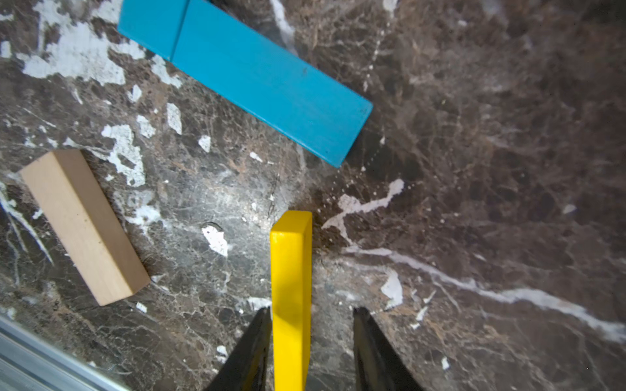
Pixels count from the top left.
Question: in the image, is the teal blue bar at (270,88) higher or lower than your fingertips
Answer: higher

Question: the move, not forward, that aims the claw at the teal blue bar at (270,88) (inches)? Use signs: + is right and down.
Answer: (-0.7, -3.3)

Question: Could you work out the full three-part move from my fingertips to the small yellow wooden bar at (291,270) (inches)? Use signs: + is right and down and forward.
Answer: (-0.4, -0.7, +0.4)

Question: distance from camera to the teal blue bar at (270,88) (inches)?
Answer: 3.8

